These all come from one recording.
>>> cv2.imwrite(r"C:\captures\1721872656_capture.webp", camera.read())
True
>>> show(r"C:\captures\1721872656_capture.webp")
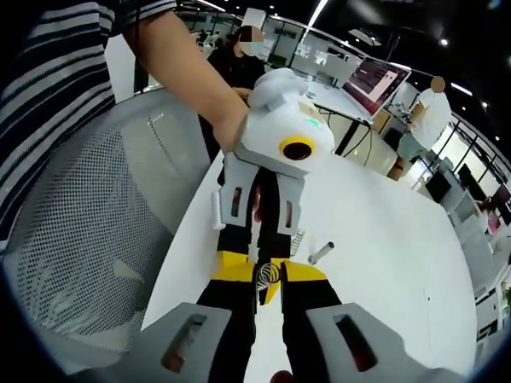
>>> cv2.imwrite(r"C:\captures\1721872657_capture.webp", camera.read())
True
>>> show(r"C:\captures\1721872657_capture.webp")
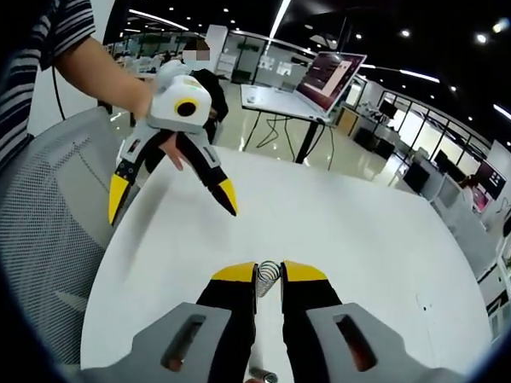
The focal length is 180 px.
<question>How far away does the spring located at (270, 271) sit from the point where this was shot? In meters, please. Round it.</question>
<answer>0.12</answer>
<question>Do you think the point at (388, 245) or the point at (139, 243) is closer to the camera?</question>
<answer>point at (139, 243)</answer>
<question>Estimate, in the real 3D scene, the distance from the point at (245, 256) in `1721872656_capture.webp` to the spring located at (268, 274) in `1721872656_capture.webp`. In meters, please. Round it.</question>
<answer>0.03</answer>
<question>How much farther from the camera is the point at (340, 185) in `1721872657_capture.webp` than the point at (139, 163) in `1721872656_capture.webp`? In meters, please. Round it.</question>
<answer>0.29</answer>
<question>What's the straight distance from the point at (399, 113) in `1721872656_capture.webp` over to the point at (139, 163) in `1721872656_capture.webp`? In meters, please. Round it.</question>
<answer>5.65</answer>
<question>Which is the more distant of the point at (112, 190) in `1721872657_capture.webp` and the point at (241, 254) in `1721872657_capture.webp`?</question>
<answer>point at (241, 254) in `1721872657_capture.webp`</answer>
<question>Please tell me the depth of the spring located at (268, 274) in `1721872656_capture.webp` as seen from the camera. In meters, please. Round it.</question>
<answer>0.12</answer>
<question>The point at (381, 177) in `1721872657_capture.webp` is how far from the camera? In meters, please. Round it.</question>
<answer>2.89</answer>
